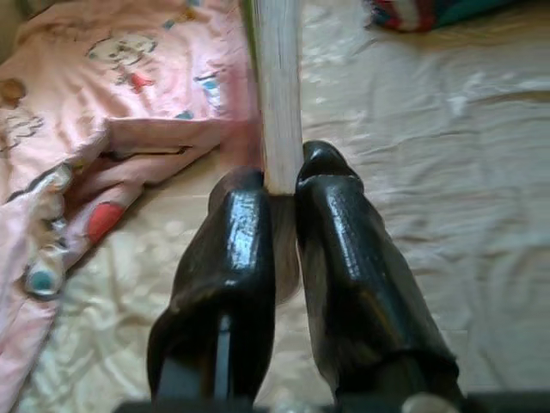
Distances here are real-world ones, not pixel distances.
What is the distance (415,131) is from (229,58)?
449 mm

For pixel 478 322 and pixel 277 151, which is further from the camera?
pixel 478 322

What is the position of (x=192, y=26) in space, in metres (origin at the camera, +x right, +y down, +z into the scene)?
(-0.209, -0.473, 0.907)

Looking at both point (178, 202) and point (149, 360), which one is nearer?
point (149, 360)

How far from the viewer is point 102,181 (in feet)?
1.695

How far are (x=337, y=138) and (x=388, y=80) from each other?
199mm

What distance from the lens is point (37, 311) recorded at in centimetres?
41.6

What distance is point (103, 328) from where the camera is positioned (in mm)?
418

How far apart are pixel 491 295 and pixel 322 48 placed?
63.0 cm

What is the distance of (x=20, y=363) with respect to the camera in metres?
0.378

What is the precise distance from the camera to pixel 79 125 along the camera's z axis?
67.2 centimetres

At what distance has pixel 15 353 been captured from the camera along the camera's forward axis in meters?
0.385

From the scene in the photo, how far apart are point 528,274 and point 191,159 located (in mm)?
499

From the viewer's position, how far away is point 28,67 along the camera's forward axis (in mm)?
855

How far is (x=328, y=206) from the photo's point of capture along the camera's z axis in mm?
70

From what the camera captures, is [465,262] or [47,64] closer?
[465,262]

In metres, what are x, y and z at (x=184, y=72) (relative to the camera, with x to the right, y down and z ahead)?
(-0.194, -0.292, 0.760)

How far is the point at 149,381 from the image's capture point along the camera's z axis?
7.1 centimetres

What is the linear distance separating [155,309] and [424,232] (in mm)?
359

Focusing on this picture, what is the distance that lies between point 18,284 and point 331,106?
0.565 meters

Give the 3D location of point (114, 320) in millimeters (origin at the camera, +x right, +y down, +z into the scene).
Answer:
(-193, 143, 422)

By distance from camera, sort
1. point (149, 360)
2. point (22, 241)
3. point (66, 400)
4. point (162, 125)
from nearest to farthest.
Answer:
1. point (149, 360)
2. point (66, 400)
3. point (22, 241)
4. point (162, 125)

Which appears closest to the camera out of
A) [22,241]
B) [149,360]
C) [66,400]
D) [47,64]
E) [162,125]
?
[149,360]
